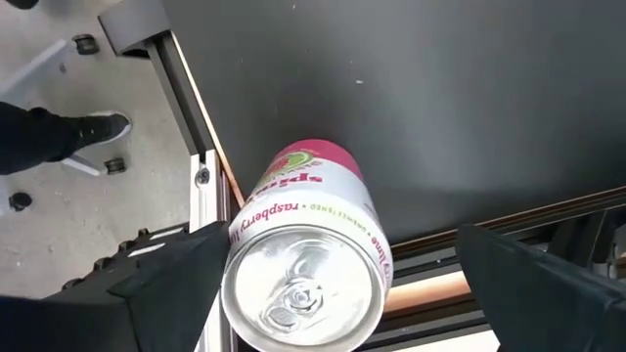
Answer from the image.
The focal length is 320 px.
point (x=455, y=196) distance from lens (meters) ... 0.22
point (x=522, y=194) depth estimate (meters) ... 0.22
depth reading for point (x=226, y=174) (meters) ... 0.23
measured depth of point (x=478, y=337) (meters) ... 0.25
